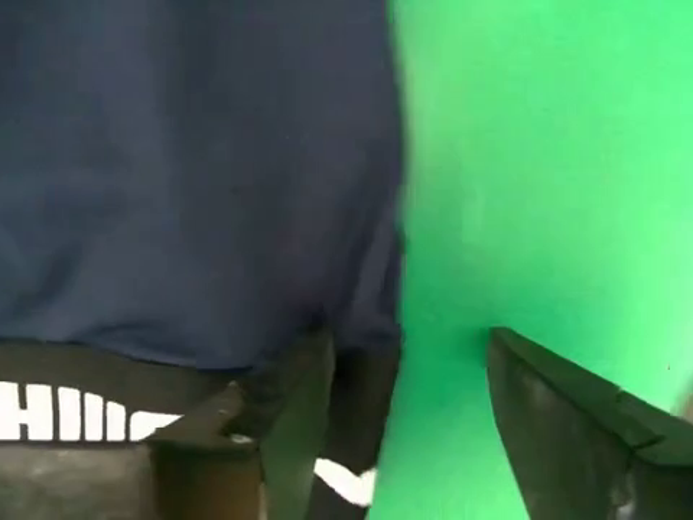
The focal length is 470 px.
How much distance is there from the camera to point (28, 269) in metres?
0.11

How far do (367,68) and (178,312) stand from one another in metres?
0.07

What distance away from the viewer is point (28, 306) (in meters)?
0.11

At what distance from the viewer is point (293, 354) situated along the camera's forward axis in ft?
0.28

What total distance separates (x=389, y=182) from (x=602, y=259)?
54 mm

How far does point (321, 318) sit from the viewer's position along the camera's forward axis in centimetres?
11.0

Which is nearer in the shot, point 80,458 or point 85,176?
point 80,458

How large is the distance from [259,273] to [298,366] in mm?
34

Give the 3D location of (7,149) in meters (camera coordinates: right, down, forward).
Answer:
(-0.075, -0.024, 0.103)

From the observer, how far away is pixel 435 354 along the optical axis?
112mm

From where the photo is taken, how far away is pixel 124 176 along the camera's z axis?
0.10 metres

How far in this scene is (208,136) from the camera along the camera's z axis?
10.3cm

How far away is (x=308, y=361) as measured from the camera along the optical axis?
0.08 m

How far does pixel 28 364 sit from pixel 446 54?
0.406ft

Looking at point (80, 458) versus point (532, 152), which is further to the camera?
point (532, 152)

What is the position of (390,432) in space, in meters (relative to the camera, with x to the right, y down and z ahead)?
(0.011, 0.042, 0.114)

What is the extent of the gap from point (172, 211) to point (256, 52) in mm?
39

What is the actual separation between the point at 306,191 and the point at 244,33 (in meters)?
0.04

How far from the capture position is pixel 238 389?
72 mm

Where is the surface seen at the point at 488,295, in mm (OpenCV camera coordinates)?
(34, 8, 111)

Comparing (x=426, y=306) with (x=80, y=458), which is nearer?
(x=80, y=458)
